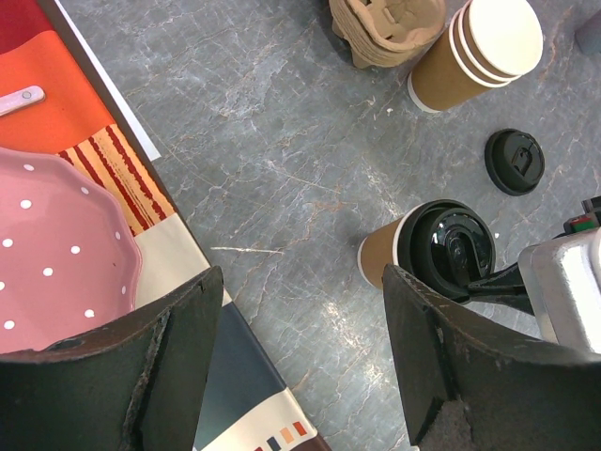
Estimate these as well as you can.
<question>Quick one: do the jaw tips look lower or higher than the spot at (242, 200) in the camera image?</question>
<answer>lower</answer>
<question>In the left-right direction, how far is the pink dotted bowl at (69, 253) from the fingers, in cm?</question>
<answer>left by 18.6 cm</answer>
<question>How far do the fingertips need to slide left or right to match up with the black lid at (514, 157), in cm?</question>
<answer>right by 26.2 cm</answer>
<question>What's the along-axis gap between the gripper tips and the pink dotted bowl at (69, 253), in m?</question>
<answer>0.088 m</answer>
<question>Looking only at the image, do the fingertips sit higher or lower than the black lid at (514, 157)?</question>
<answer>lower</answer>
